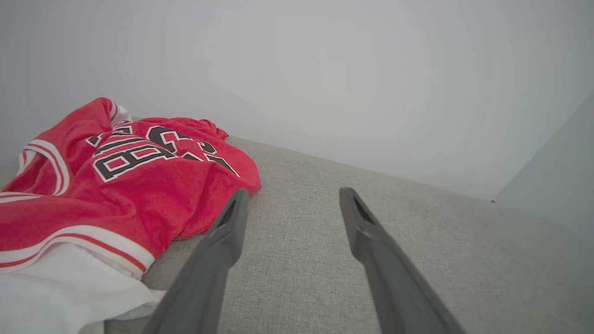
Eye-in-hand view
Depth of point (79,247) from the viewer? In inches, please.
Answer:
Point (79,247) sits about 6.1 in away.
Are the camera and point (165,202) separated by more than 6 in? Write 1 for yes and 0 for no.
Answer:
1
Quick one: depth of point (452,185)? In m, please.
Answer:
Its depth is about 0.619 m.
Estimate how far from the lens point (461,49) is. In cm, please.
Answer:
Around 43.7 cm.
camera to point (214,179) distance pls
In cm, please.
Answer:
Somewhere near 21.8 cm.
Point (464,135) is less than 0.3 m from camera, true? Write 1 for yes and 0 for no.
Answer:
0
